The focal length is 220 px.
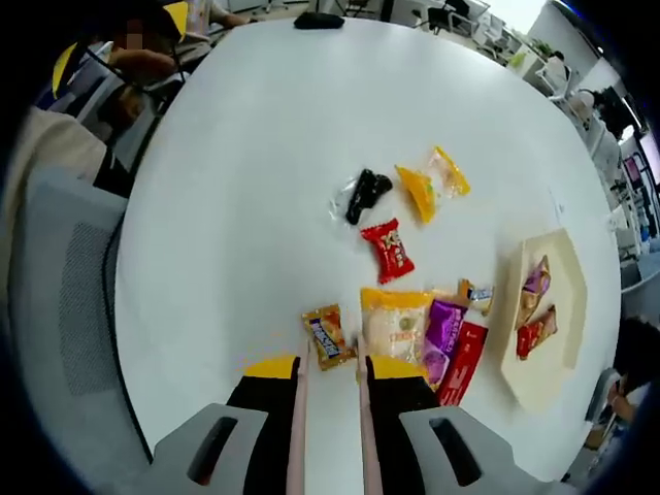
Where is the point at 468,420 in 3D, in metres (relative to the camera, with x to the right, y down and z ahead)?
(0.043, 0.053, 0.044)

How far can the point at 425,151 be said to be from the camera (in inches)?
7.34

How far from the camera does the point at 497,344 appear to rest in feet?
0.49

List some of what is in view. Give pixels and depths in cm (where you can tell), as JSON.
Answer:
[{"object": "small red packet", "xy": [389, 248], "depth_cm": 15.1}, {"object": "grey chair", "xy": [72, 309]}, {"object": "yellow packet", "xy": [396, 326], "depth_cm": 13.7}, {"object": "small brown snack packet", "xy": [327, 335], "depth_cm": 14.4}, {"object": "cream tray", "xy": [547, 371]}]

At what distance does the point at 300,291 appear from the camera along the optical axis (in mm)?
155

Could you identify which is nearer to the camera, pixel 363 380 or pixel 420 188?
pixel 363 380

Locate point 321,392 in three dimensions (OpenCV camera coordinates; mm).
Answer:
(-9, 103, 141)

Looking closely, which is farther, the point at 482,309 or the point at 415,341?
the point at 482,309

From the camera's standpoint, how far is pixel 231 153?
0.18m

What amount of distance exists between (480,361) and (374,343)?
112 mm

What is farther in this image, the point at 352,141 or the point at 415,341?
the point at 352,141

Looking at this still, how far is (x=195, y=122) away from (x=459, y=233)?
30.8 cm

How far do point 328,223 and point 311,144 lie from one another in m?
0.08

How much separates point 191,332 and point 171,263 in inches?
2.46

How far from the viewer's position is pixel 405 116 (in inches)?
7.69

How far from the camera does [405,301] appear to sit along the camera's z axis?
0.475ft

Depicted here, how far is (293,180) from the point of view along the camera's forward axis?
0.17 meters

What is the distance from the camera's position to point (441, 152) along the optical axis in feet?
0.56
